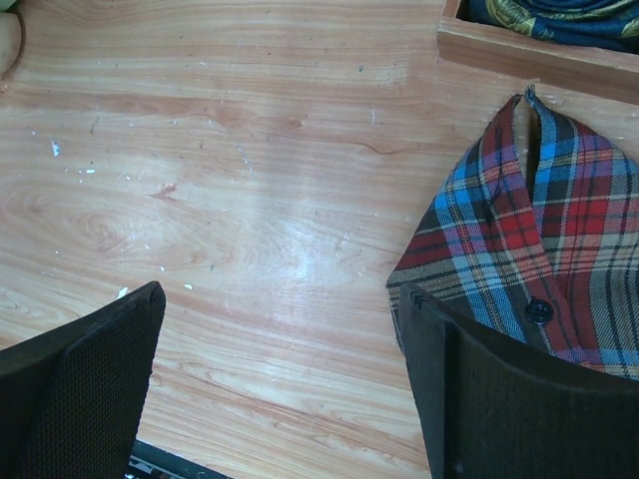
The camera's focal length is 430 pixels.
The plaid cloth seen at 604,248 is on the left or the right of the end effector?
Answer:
right
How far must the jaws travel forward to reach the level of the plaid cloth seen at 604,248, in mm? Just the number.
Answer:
53
